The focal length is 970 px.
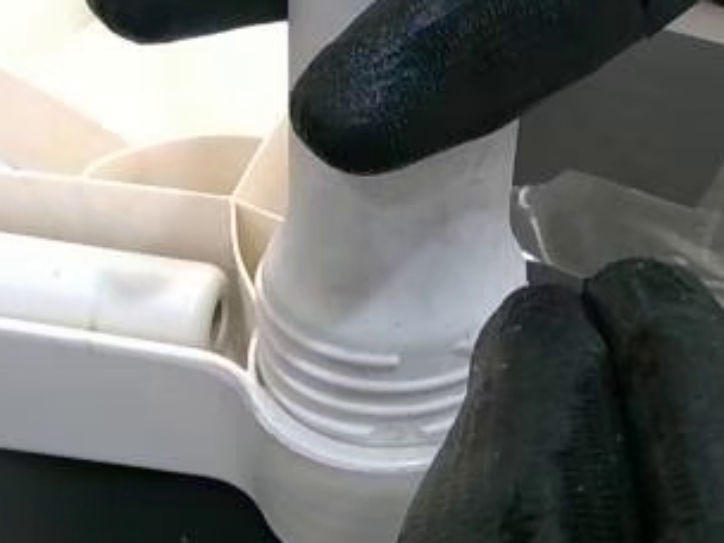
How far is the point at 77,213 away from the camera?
0.252m

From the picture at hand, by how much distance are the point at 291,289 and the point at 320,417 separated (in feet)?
0.100

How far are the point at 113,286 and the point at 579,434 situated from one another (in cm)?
18.8

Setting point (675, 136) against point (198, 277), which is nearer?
point (198, 277)

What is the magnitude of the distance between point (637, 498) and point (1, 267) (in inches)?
8.14

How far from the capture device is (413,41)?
0.372 ft

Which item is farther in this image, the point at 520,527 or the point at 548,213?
the point at 548,213

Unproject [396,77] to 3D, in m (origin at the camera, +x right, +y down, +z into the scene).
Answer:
(0.004, -0.022, 0.112)

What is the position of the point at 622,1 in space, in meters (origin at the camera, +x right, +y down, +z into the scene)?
(0.036, -0.038, 0.130)

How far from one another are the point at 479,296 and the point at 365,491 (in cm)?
5.3

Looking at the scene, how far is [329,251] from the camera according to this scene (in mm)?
194

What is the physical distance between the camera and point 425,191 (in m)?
0.181

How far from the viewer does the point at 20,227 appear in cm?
25.7

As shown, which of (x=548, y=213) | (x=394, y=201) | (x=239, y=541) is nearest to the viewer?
(x=394, y=201)

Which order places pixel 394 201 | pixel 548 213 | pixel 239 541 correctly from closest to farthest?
pixel 394 201 → pixel 239 541 → pixel 548 213

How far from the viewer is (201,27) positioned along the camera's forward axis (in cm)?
16.0

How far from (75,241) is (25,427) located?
0.164 ft

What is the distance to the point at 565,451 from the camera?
0.210ft

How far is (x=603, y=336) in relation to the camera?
0.080m

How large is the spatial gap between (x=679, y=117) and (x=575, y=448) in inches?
16.64

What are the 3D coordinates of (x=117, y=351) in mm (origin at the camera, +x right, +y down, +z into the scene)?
(-56, 18, 242)

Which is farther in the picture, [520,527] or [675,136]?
[675,136]

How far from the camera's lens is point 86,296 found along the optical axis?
0.786 feet
